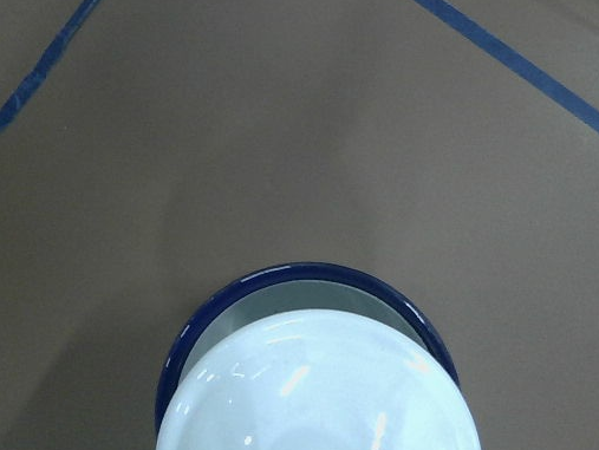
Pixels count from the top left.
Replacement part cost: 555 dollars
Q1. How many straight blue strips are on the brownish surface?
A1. There are two blue strips.

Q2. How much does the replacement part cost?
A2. The replacement part costs 555 dollars.

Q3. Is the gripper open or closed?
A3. Can't tell, no fingers are visible.

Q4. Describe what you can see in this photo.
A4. A shiny white round object sits in front of or over a round dish with a dark blue rim, at the bottom of the view. The surface behind them is plain and brownish grey, with some blue markings towards the top.

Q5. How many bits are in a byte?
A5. Eight bits

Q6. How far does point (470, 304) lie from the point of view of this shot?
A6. 0.304 m

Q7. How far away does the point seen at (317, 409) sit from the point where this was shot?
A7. 0.170 m

